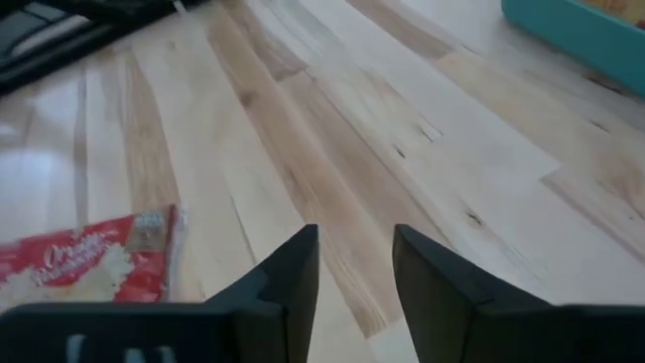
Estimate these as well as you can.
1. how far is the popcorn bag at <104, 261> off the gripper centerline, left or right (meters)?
Left: 0.181 m.
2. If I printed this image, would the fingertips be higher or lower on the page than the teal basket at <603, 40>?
Lower.
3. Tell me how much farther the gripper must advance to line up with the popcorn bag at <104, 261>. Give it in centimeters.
Around 11.6 cm.
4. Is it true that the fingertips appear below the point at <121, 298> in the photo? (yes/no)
No.
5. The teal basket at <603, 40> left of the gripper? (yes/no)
No.
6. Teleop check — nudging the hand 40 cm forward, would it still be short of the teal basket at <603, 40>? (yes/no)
No.
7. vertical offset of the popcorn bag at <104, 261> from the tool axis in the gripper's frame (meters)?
Down: 0.087 m.
